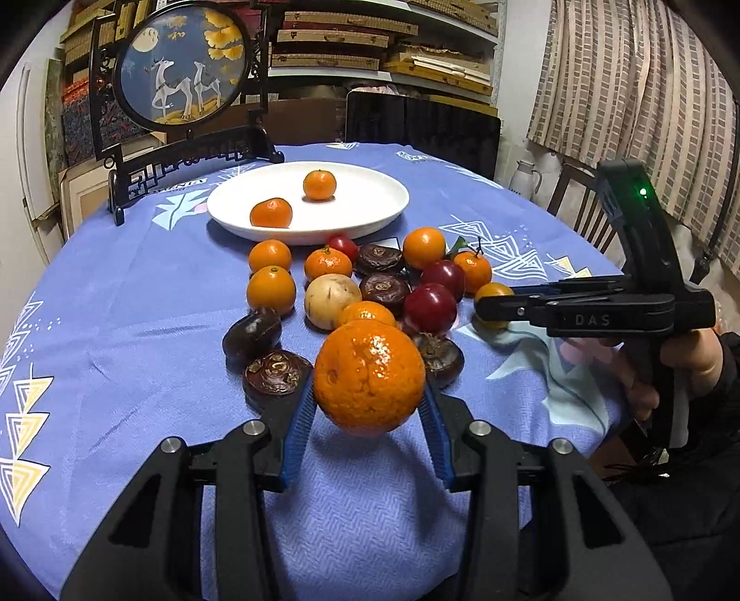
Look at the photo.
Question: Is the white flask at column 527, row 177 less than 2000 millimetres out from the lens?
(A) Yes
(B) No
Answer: A

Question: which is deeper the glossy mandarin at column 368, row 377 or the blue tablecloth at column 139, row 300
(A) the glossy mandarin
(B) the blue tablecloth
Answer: B

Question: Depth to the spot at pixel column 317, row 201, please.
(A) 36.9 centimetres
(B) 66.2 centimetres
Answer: A

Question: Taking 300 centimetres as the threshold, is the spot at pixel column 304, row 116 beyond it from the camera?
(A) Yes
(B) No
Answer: B

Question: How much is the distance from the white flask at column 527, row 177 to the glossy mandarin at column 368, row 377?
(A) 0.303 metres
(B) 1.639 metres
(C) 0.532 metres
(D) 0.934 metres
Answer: B

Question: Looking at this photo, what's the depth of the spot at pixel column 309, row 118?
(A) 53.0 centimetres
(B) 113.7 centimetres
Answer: B

